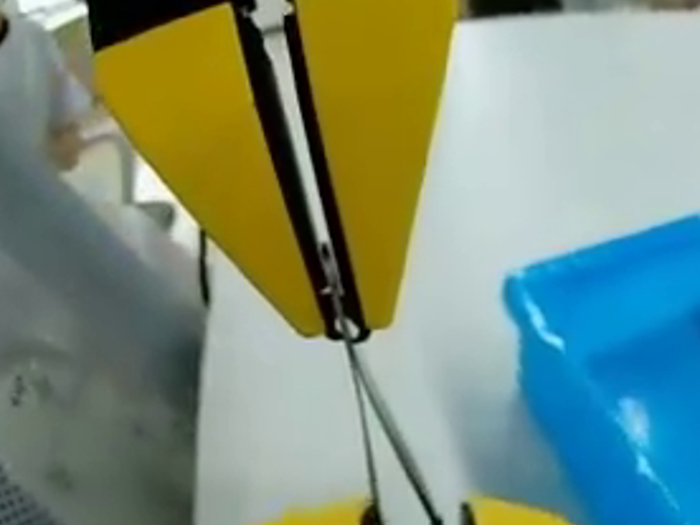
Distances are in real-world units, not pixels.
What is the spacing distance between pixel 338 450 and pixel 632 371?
0.390 ft

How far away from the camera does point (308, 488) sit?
0.593 ft

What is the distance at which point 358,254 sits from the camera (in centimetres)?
6.7

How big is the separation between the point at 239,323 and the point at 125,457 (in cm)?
8.8

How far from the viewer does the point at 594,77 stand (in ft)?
1.483

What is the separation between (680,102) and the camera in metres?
0.387

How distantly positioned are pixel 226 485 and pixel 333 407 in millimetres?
53

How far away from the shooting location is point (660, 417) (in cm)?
17.1

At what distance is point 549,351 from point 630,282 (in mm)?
60

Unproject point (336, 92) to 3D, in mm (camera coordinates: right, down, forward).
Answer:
(-2, -20, 61)

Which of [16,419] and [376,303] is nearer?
[376,303]

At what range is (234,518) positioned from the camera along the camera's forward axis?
17.4cm

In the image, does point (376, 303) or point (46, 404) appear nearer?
point (376, 303)

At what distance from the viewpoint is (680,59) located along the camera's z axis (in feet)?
1.569

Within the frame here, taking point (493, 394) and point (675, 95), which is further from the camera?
point (675, 95)

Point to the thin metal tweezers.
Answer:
(407, 457)

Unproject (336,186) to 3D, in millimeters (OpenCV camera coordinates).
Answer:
(-2, -9, 64)

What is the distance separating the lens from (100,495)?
180mm
